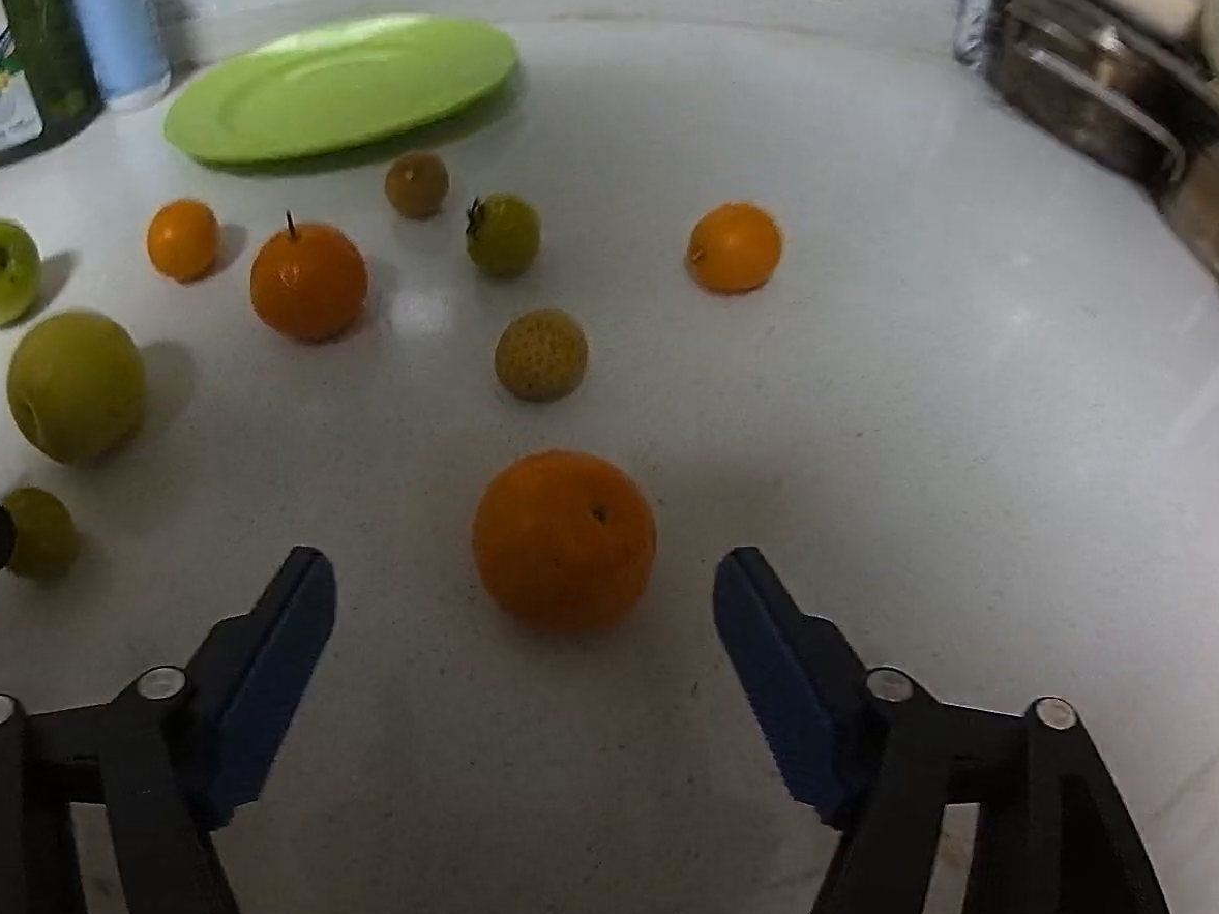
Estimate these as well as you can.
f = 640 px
Q: If the image is covered over from the top downward, is the bumpy tan fruit at pixel (539, 354) hidden before the large orange at pixel (565, 540)?
A: yes
Q: If the camera rolled a half turn around its lens axis, which side of the image would the small brown fruit at pixel (415, 183) be on, right or left?
A: right
